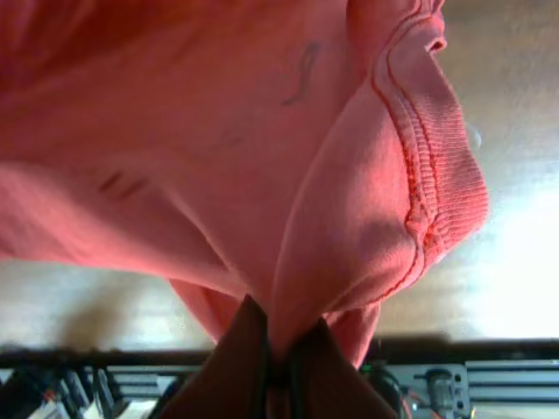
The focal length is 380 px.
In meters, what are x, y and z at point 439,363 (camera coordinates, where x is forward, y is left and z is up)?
(0.399, -0.170, -0.164)

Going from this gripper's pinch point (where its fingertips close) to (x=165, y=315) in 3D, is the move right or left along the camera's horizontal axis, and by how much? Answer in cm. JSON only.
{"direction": "left", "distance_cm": 14.6}

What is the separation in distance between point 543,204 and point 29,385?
2.231 ft

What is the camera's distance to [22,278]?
52.6cm

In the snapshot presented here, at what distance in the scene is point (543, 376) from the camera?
373mm

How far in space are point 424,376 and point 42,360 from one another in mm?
540

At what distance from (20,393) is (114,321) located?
6.85 inches

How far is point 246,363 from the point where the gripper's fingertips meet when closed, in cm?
3.5

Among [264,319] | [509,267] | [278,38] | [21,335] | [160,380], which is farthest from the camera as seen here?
[21,335]

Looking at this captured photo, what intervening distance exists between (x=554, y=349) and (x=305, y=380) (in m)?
0.44

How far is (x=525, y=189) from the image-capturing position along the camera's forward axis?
1.112ft

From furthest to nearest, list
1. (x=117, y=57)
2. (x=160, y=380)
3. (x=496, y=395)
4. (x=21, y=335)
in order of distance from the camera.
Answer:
(x=21, y=335) > (x=160, y=380) > (x=496, y=395) > (x=117, y=57)

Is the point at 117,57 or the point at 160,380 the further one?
the point at 160,380

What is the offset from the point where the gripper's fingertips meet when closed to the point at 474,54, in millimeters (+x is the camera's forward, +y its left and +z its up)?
(219, -164, 165)

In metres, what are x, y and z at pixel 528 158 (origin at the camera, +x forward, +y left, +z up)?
(0.330, -0.218, 0.045)

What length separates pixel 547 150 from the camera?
12.79 inches

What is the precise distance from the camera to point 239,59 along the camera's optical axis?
249 mm

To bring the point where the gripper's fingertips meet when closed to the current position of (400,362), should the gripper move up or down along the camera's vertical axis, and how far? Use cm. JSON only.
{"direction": "down", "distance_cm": 13.1}

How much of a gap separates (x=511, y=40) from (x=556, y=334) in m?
0.28

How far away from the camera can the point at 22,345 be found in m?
0.57

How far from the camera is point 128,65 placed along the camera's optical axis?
0.27m

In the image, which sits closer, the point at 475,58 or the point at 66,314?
the point at 475,58

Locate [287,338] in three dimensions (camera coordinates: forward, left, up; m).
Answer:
(0.070, -0.001, -0.024)

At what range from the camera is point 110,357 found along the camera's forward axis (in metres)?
0.54

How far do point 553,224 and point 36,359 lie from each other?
0.70m

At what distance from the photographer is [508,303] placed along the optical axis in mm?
376

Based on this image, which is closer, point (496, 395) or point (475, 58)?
point (475, 58)
